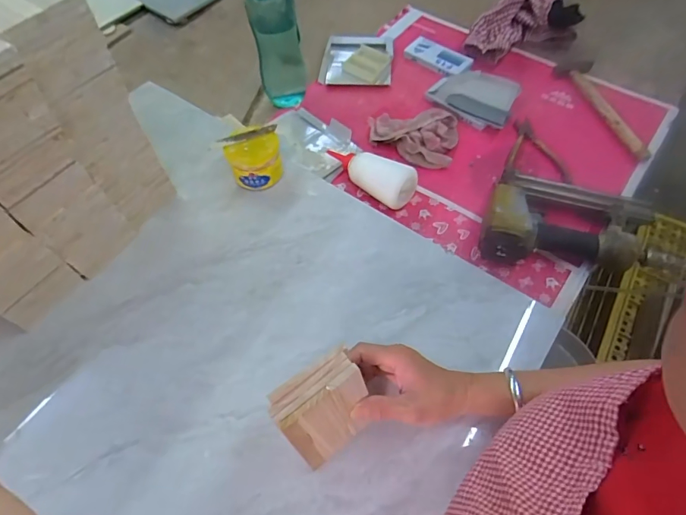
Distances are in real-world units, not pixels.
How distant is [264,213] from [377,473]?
37.3 cm

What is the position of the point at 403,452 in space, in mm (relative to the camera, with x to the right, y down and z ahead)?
(65, 211, 466)

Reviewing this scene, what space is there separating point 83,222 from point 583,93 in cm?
83.6

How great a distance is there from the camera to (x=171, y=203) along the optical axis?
2.100ft

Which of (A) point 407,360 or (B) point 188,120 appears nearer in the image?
(A) point 407,360

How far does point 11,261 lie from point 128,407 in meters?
0.21

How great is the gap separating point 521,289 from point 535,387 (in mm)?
171

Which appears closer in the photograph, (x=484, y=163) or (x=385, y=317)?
(x=385, y=317)

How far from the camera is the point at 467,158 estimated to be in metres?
0.70

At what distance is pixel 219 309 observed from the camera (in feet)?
1.82

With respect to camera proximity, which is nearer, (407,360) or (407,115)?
(407,360)

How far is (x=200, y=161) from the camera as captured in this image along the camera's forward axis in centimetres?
68.2

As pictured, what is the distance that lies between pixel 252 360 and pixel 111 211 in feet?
0.88

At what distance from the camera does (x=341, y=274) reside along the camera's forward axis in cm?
57.8

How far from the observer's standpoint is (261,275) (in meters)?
0.58

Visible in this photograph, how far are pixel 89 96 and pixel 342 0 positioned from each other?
788 mm

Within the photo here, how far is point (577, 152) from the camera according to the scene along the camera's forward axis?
0.71 meters

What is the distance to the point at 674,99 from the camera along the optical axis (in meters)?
0.76

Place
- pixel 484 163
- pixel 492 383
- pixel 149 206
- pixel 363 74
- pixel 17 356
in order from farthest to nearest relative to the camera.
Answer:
1. pixel 363 74
2. pixel 484 163
3. pixel 149 206
4. pixel 17 356
5. pixel 492 383

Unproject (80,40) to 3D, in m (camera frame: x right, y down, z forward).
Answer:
(-0.266, -0.219, 0.435)

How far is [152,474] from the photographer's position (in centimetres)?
45.6

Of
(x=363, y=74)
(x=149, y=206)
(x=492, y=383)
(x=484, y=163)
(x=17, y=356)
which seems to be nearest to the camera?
(x=492, y=383)

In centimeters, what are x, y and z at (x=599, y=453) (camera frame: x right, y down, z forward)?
(14.3, 10.9, 24.0)
